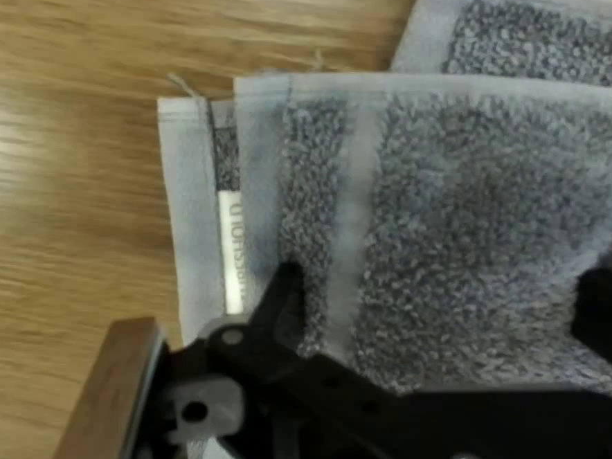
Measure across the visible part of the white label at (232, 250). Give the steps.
True size ≈ 4.0 cm
Endpoints: (229, 191), (237, 314)
Size in the image = √((237 − 229)² + (314 − 191)²) = 123 px
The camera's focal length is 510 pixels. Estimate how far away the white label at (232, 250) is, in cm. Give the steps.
Depth = focal length × true size / size in the image = 510 × 4.0 / 123 = 16.6 cm
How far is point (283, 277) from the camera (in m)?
0.14
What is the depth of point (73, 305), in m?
0.18
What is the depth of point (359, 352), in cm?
16.3
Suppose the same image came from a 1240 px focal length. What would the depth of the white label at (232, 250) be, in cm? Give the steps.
Depth = focal length × true size / size in the image = 1240 × 4.0 / 123 = 40.3 cm
